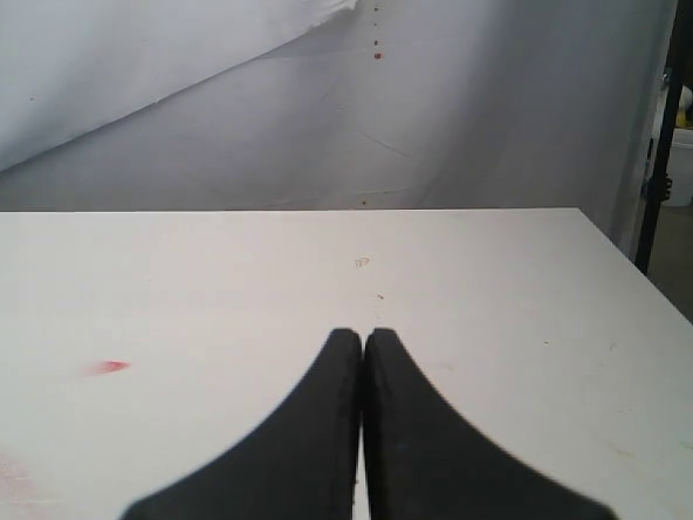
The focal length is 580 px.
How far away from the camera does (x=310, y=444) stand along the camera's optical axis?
0.242ft

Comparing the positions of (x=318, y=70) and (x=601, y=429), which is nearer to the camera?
(x=601, y=429)

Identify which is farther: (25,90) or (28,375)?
(25,90)

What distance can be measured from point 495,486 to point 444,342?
0.42 m

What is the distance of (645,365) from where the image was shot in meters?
0.45

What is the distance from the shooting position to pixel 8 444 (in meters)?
0.38

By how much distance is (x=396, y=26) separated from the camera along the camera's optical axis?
2.895ft

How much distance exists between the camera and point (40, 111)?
89.4 cm

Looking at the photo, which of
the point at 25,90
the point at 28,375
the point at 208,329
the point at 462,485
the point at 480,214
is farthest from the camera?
the point at 25,90

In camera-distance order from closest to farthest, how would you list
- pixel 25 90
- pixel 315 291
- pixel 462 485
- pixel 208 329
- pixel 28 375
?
1. pixel 462 485
2. pixel 28 375
3. pixel 208 329
4. pixel 315 291
5. pixel 25 90

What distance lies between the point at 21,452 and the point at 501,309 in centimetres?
38.0

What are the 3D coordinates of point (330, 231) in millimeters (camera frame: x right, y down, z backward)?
(-18, -33, -655)

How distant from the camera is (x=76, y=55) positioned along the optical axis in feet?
2.82

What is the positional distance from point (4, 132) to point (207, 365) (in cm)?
68.5

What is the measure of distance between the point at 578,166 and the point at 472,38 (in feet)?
0.99

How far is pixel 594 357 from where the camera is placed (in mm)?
459

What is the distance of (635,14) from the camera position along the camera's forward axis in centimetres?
89.0

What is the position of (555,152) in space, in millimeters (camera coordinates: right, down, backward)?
(361, -185, -990)

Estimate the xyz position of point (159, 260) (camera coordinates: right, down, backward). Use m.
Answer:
(-0.190, 0.000, -0.591)

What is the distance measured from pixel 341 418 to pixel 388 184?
36.72 inches

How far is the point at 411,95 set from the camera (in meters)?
0.93

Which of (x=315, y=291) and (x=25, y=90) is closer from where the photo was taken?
(x=315, y=291)

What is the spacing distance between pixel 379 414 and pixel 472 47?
2.993 ft
